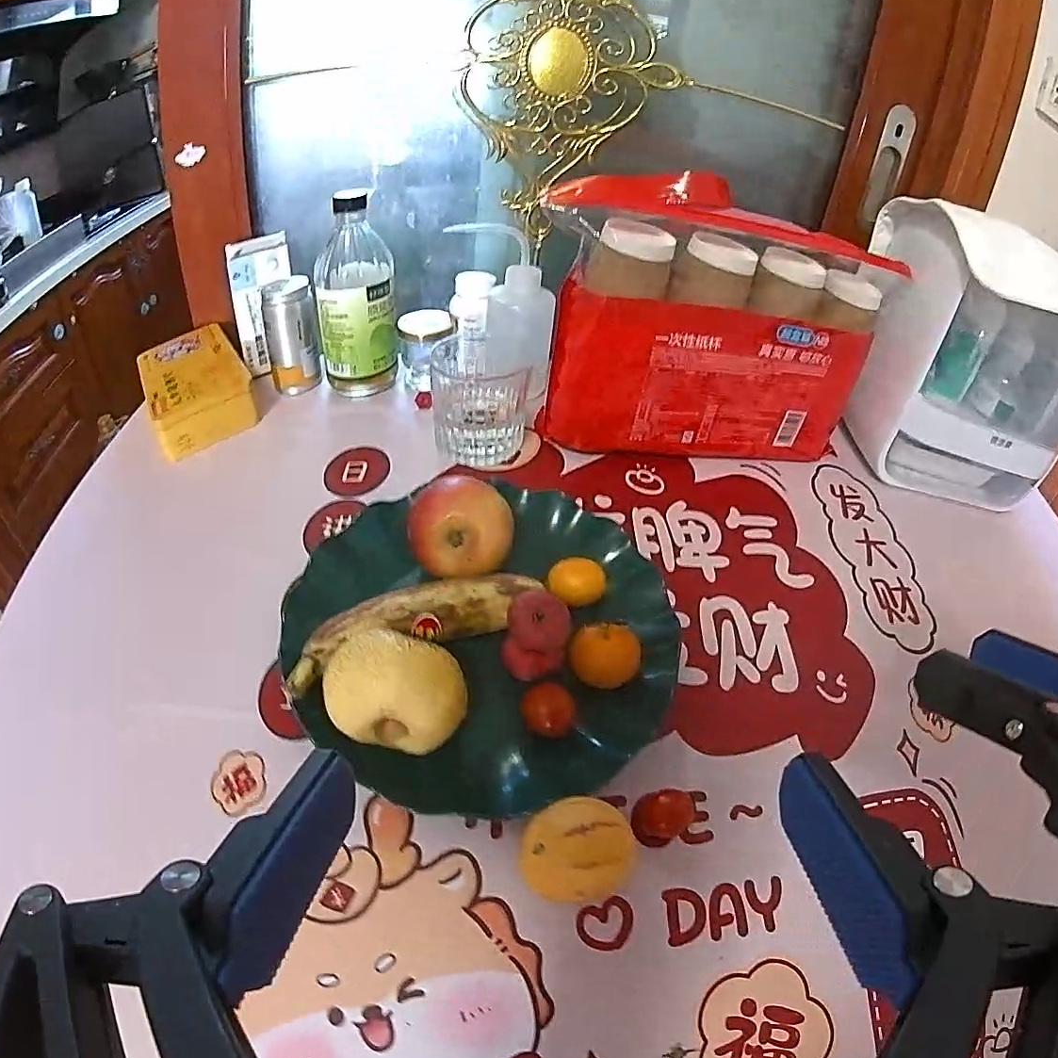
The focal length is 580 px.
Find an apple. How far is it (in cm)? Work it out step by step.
Location: (461, 527)
Endpoints: (408, 529), (515, 523)
Size in the image = sqrt((515 - 408)^2 + (529 - 523)^2) = 107 px
Real size ≈ 6.6 cm
Depth = focal length * real size / size in the image = 580 * 6.6 / 107 = 35.8 cm
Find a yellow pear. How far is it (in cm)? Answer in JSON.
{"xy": [395, 690], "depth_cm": 26.0}
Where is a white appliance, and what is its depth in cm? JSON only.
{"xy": [988, 360], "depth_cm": 41.3}
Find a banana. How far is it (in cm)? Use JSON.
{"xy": [423, 614], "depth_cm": 31.9}
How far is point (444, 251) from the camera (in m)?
0.495
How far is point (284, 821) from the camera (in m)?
0.084
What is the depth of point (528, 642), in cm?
30.3
